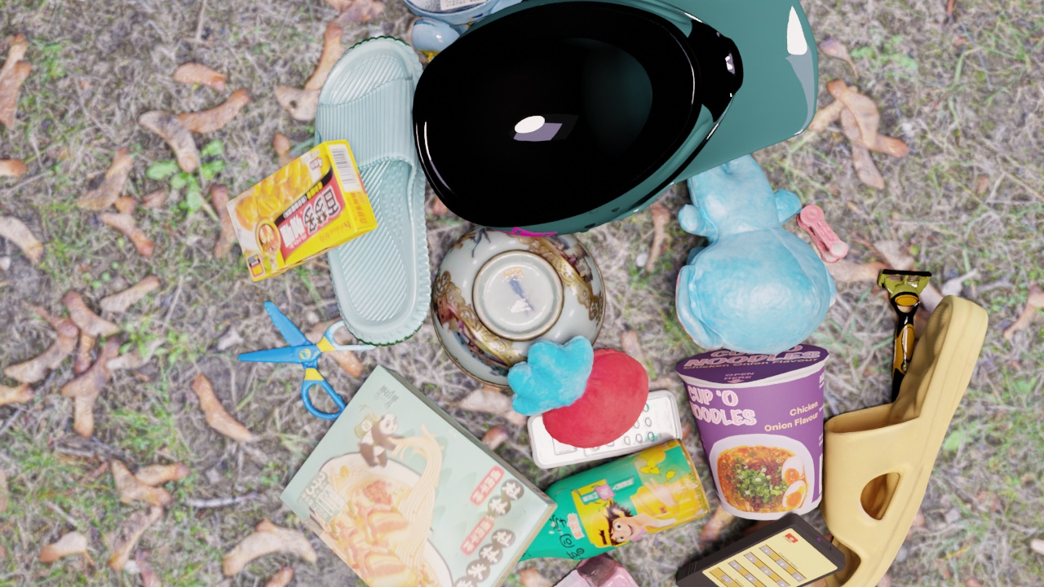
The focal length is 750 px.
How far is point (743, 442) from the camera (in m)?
0.557
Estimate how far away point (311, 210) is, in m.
0.615
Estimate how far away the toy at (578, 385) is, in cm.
60.8
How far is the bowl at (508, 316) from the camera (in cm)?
63.5
